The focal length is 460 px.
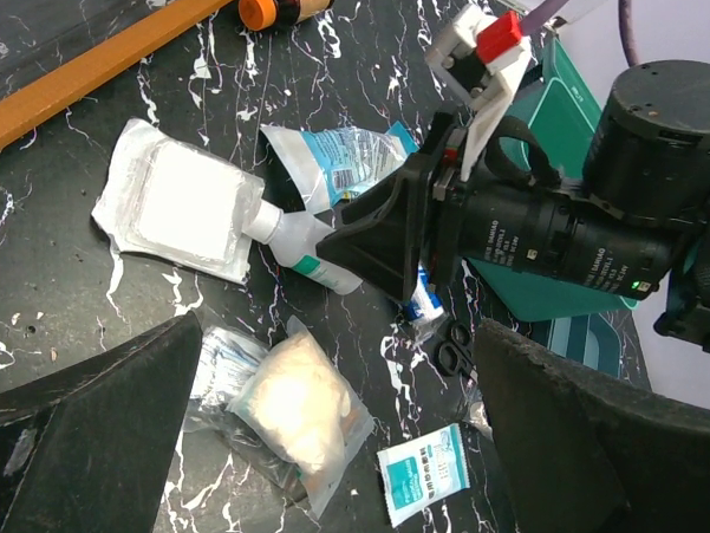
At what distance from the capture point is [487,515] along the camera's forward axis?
44.6 cm

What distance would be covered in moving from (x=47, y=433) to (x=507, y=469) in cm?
10.4

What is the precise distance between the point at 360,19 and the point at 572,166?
0.293 metres

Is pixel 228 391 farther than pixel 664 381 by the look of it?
No

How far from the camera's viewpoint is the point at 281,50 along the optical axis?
0.427m

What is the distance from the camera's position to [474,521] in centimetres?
43.4

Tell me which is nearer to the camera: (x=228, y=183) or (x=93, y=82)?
(x=93, y=82)

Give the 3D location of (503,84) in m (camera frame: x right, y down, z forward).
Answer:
(0.069, -0.085, 0.218)

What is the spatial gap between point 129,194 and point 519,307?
0.409 metres

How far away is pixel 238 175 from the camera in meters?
0.355

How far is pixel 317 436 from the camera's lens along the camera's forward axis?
0.315m

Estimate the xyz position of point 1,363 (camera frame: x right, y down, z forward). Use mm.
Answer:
(-195, 53, 246)

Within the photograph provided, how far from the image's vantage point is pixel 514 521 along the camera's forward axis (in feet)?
1.531

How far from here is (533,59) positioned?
2.446 feet

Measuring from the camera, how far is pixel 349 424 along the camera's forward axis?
1.182 ft

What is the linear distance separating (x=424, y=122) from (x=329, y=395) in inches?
13.39

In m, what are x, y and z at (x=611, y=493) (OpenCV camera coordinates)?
(0.041, 0.036, 0.074)

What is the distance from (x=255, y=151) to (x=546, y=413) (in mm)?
334

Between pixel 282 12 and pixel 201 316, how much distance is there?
0.885ft

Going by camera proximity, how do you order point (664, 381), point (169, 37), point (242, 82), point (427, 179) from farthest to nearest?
point (664, 381)
point (242, 82)
point (169, 37)
point (427, 179)

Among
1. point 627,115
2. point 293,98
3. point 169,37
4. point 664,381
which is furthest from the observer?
point 664,381

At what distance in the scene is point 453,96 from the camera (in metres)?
0.582

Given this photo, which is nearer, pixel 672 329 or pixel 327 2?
pixel 672 329
